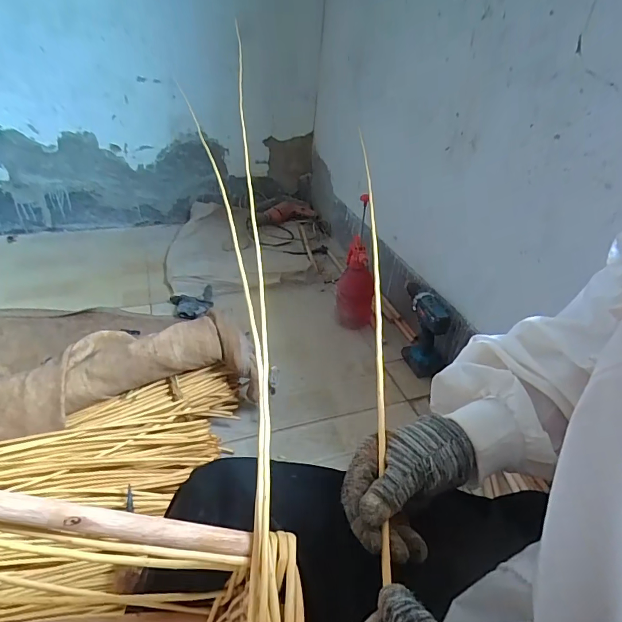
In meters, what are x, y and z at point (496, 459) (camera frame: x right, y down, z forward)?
(0.153, 0.123, 0.345)

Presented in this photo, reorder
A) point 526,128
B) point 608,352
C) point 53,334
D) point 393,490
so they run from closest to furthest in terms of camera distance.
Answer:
point 608,352
point 393,490
point 526,128
point 53,334

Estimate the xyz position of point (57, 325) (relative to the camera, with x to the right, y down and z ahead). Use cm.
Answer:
(-75.5, 4.2, 124.0)

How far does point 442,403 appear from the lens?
411mm

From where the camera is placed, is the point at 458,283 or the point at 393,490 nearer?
the point at 393,490

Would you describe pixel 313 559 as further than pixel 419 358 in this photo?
No

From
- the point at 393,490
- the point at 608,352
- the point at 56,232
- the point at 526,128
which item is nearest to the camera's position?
the point at 608,352

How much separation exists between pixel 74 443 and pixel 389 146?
101.3 centimetres

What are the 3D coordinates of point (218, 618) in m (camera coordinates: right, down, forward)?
(-0.079, 0.262, 0.356)

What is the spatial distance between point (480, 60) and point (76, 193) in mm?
1546

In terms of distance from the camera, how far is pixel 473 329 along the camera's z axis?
106.7 centimetres

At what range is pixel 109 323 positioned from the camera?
126.5cm

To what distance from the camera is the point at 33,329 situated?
121.1 cm

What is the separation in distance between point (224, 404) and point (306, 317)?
519 mm

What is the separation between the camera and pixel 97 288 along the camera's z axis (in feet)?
4.563

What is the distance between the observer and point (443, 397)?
1.315 feet

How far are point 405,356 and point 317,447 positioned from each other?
41.6 centimetres

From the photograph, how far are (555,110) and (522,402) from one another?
2.219ft

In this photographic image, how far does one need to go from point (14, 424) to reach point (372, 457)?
75.3 cm

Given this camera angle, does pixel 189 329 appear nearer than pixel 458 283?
Yes

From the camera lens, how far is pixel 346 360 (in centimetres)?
123.4

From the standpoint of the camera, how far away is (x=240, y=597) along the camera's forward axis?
332mm

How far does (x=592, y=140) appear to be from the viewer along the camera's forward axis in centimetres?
70.7
